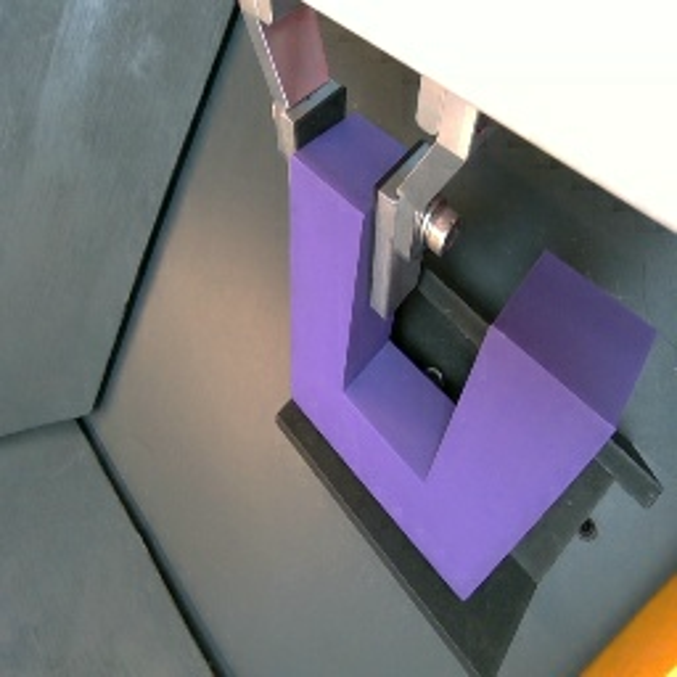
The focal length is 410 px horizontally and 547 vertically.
[request] Camera-wise, the surface at (223,239) or the dark plate located at (398,543), which is closer?
[reply] That would be the dark plate located at (398,543).
[request] Estimate how far the dark plate located at (398,543) lies from the surface at (30,345) in the physical scene.
[reply] ~27.6cm
[request] Next: the surface at (575,482) or the surface at (30,345), which is closer to the camera?
[reply] The surface at (575,482).
[request] Distance to the surface at (83,96) exceeds distance to the surface at (651,284) by how much?
[reply] Roughly 8.9cm.
[request] Could you estimate how far the surface at (628,424) is from the camera?
[reply] Estimated at 16.2cm.
[request] In this picture, how far from the camera is the surface at (538,569)?
[reply] I'd estimate 17.2cm.
